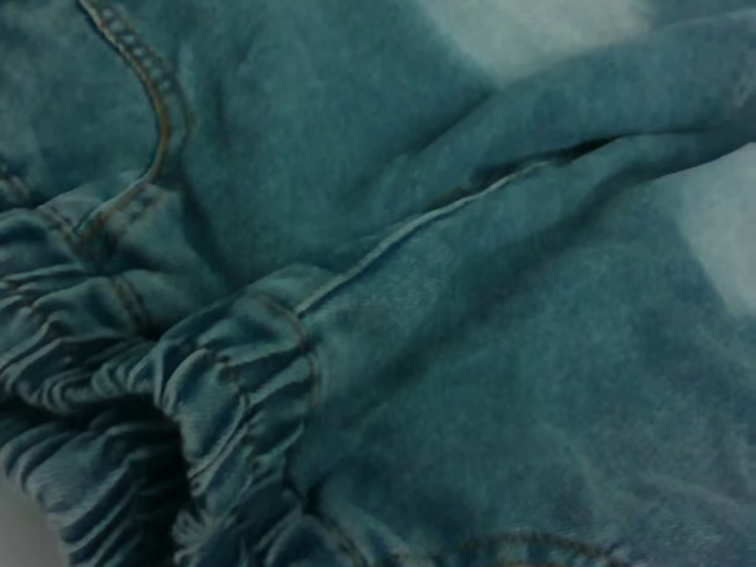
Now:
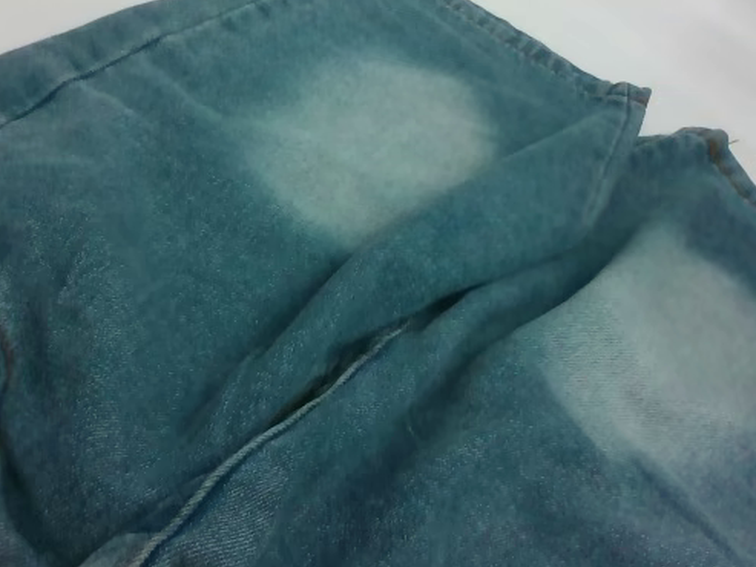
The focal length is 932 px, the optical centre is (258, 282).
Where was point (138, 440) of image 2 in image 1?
[301, 202]
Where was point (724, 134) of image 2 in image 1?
out of view
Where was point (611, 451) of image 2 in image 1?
[728, 303]
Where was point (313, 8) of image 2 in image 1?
out of view
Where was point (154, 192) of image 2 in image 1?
[323, 3]
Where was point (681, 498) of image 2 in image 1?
out of view
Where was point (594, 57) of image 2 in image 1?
out of view
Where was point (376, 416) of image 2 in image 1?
[518, 225]
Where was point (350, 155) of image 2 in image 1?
[509, 5]
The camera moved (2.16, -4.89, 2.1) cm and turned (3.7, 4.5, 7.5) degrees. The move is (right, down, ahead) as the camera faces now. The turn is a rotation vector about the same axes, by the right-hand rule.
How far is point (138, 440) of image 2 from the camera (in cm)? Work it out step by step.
Same point in image 1: (301, 202)
Lens distortion: small
With the camera's turn undone = (301, 202) rotated by (-3.7, -4.5, -7.5) degrees = (221, 262)
Shift in y = 262 - 440 = -178 px
Pixels from centre = 262 - 282 = -20 px
Depth = (focal length * move down - pixels from centre * move ahead) / shift = (932 * (-4.89) - (-20) * 2.1) / (-178) = (-4557.48 - (-42)) / (-178) = -4515.48 / (-178) = 25.4 cm
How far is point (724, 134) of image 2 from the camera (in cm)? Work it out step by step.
Same point in image 1: out of view, so can't triangulate
Depth by eye: about 50.0 cm
